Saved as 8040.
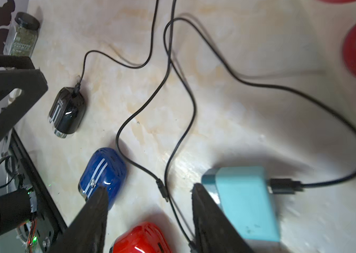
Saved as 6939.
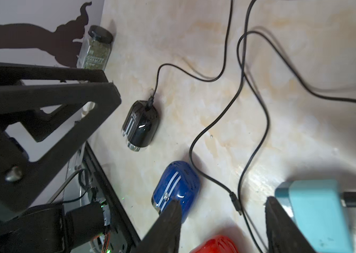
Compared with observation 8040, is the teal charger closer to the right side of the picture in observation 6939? yes
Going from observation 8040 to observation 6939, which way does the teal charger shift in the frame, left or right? right
